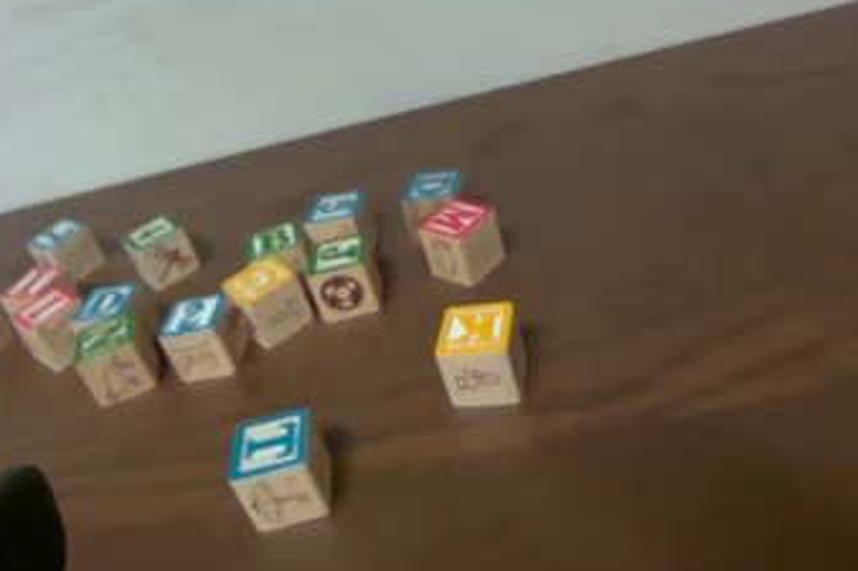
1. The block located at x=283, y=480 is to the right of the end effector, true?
No
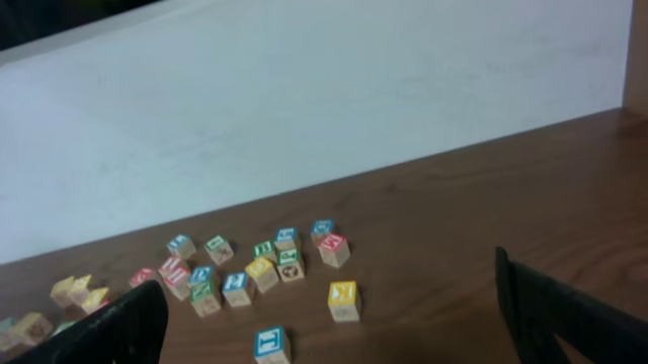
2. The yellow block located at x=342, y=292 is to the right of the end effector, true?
Yes
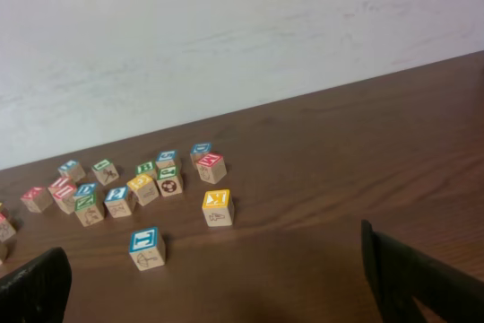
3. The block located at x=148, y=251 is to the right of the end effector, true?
No
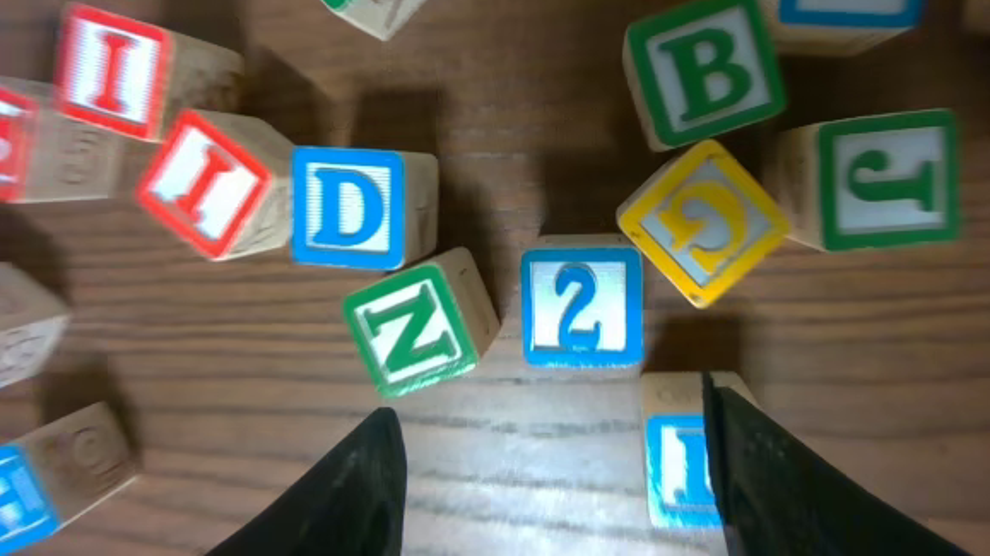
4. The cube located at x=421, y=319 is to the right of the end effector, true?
No
